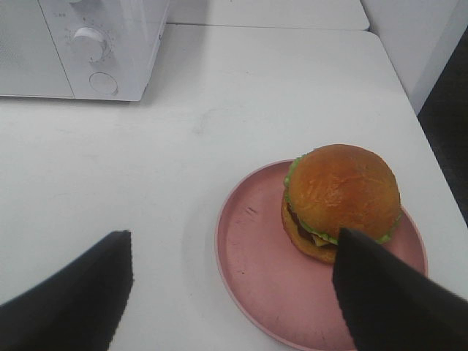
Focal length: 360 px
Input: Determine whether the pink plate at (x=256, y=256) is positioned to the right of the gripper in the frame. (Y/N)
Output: Y
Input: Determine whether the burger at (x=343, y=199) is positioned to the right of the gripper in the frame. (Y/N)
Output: Y
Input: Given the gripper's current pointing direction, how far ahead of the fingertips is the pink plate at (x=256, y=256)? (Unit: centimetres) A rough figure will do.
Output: 21 cm
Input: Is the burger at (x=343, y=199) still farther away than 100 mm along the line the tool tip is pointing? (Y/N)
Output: Y
